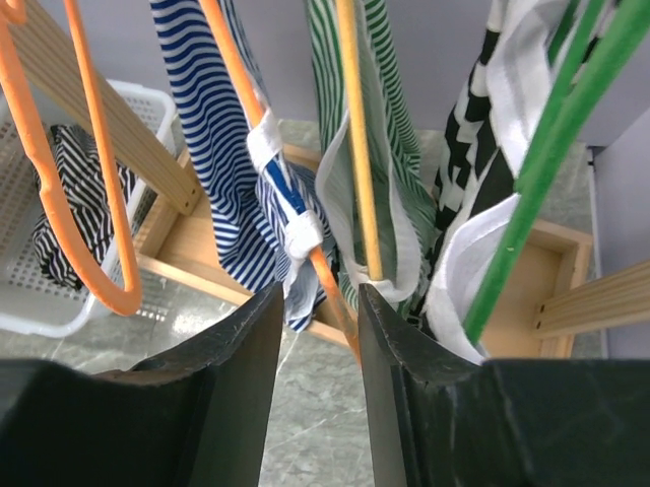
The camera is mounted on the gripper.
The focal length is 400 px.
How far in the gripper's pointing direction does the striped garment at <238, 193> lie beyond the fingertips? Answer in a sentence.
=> For the fingertips to be even with the striped garment at <238, 193>, the arm must advance 0.218m.
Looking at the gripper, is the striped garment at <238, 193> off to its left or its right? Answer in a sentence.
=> From the hand's current position, the striped garment at <238, 193> is to the left.
